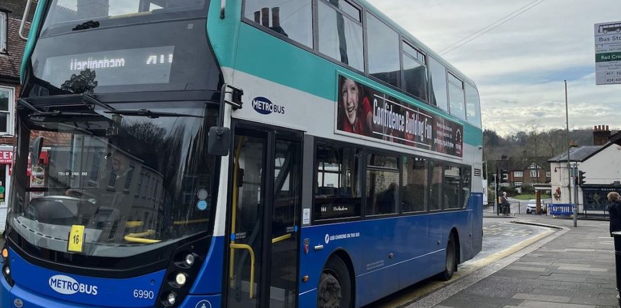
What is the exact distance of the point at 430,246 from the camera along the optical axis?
9.90m

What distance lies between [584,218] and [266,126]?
140 ft

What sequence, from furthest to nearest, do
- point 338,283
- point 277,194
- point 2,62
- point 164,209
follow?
point 2,62 → point 338,283 → point 277,194 → point 164,209

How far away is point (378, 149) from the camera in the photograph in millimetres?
7660

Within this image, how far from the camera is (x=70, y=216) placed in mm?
4676

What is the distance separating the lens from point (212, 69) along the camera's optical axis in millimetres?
4641

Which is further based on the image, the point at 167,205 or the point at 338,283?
the point at 338,283

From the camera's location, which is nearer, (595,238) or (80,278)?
(80,278)

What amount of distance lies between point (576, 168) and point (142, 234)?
3989 centimetres

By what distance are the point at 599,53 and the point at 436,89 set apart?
10.1 ft

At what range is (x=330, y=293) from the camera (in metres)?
6.55

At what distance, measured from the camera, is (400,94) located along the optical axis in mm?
8515

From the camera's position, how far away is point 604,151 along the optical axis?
2279 inches

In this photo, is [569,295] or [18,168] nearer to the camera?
[18,168]

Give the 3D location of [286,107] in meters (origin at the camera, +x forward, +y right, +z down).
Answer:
(5.58, -0.25, -0.47)

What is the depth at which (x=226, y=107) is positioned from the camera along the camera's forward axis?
4648mm

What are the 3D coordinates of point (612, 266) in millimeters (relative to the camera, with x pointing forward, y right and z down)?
(13076, 7096, 2647)

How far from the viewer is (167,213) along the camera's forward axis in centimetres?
443

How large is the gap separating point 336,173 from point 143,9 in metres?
2.92

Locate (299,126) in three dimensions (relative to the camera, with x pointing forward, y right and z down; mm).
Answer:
(5817, -123, -298)

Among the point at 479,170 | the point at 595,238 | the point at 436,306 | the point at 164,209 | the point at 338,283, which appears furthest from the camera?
the point at 595,238

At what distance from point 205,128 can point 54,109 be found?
1.60m

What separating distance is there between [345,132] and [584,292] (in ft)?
19.4
